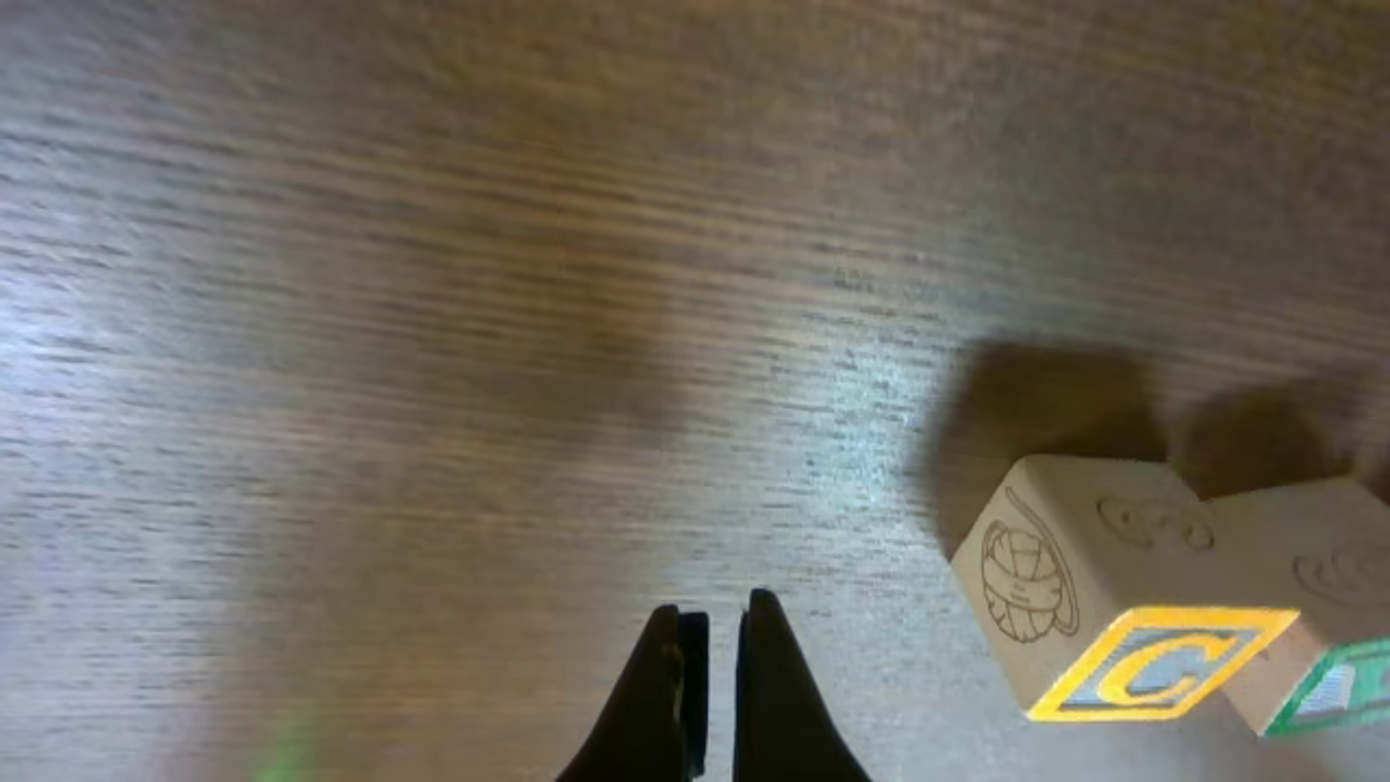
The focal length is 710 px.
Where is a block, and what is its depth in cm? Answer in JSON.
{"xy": [1121, 617], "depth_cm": 9.7}
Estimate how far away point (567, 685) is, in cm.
14.4
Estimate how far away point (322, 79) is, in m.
0.072
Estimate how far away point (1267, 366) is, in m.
0.112
